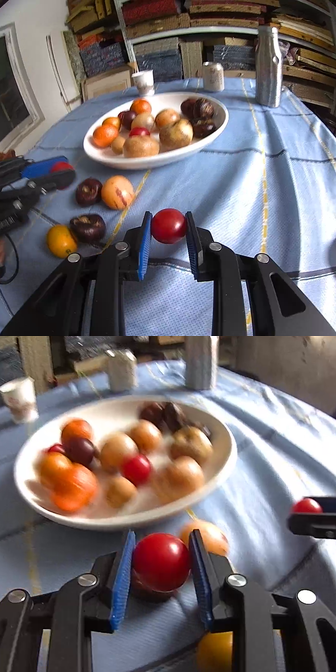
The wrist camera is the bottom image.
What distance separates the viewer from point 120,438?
23.6 cm

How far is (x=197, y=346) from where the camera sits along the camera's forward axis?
382mm

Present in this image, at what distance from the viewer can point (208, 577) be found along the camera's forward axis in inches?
3.27

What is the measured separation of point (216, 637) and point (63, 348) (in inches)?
57.47

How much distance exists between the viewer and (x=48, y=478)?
21.0cm

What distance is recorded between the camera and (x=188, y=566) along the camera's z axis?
0.111 meters

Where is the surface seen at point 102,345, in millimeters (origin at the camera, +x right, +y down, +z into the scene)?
(-363, -868, 1032)

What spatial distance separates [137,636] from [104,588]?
0.093 meters

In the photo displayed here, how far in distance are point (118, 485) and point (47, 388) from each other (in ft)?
4.079

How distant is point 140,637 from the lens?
0.469 ft

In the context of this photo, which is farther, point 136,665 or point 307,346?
point 307,346

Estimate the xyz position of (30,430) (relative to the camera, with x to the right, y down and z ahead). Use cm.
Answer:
(-25.3, -13.1, 35.9)

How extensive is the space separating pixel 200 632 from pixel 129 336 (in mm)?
1415

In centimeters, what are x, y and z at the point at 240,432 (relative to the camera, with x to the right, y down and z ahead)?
(10.8, -10.2, 31.8)

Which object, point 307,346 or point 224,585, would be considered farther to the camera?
point 307,346

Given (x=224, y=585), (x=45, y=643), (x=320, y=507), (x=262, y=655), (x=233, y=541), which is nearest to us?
(x=262, y=655)

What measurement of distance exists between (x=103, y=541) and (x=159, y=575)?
110mm

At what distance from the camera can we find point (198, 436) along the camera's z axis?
0.231 metres

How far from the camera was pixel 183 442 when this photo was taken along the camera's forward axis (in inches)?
9.04

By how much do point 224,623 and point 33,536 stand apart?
200 mm

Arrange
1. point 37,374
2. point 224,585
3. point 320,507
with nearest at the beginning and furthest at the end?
point 224,585
point 320,507
point 37,374

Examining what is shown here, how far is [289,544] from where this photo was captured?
18.9 centimetres

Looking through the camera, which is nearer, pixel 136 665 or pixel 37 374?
pixel 136 665
